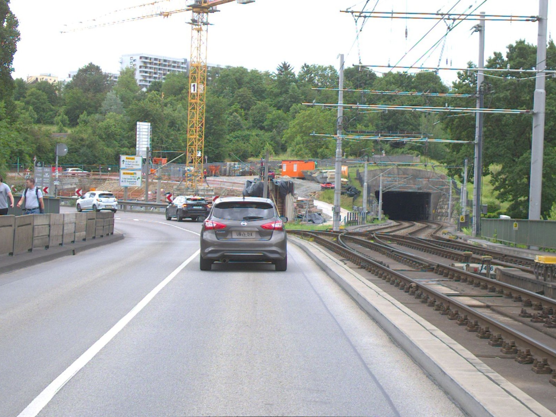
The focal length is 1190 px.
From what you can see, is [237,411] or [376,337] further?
[376,337]

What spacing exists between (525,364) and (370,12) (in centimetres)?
3281

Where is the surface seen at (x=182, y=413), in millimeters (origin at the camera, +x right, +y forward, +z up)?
(-662, 8285, -1416)

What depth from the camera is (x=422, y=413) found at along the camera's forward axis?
329 inches

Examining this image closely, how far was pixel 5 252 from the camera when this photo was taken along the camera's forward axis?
2237 centimetres

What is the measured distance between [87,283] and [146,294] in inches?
87.5

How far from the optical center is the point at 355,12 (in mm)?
42818

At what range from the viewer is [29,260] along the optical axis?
23160mm

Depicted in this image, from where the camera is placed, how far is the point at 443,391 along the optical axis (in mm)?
9325

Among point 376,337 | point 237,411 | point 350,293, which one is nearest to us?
point 237,411

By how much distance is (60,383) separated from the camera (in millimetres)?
9296

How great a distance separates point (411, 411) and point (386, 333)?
4.82m

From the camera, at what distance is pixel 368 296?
17.0 metres

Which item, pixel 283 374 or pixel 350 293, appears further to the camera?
pixel 350 293

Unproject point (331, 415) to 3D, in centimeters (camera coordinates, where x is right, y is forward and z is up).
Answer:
(37, 829, -143)

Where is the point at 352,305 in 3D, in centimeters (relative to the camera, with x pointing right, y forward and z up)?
(105, 1671, -135)

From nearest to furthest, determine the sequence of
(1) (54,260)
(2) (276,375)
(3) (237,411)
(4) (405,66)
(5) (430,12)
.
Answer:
(3) (237,411), (2) (276,375), (1) (54,260), (4) (405,66), (5) (430,12)

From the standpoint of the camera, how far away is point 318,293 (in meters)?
18.6

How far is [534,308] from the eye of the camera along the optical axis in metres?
17.4

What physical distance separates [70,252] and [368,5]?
1897 centimetres

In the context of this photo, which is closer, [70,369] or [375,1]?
[70,369]

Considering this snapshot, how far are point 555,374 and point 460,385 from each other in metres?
1.77

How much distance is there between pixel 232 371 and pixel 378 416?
2.22m
